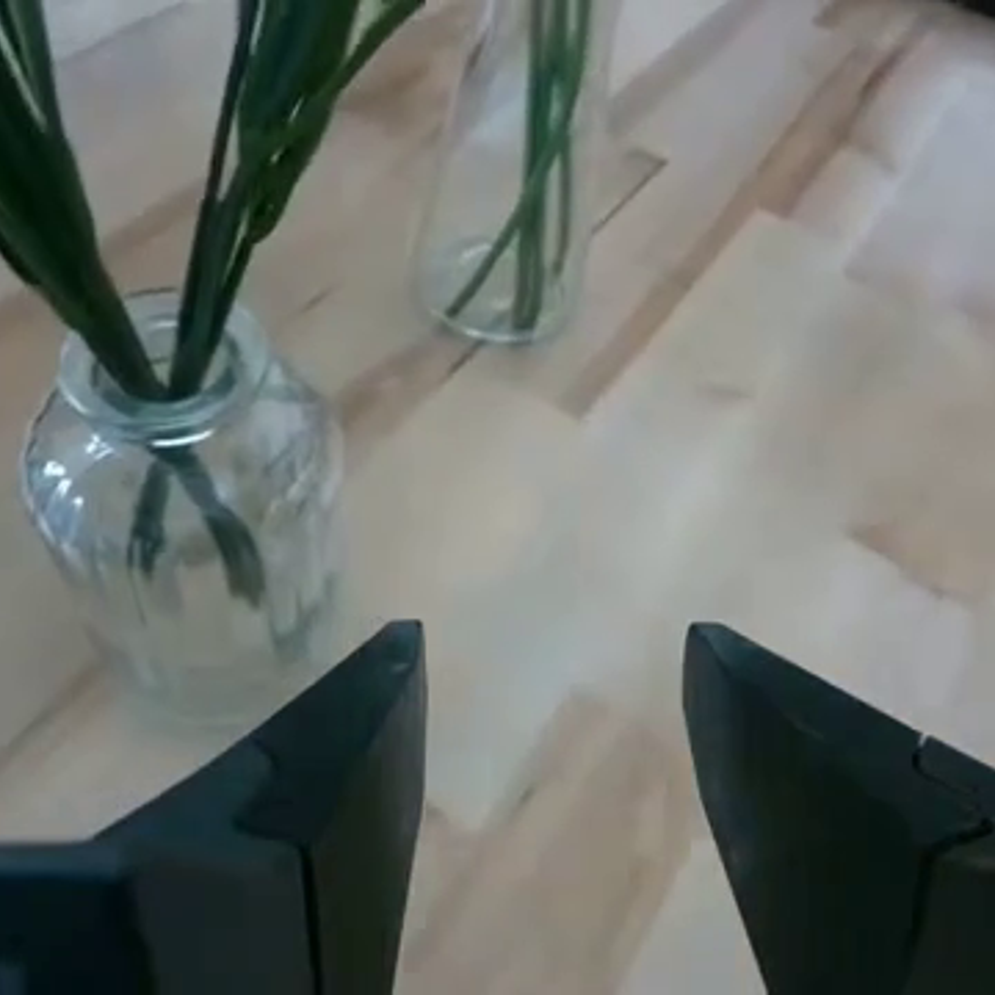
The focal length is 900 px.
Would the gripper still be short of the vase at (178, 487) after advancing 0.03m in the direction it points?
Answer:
yes
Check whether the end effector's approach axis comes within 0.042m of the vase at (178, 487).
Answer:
no
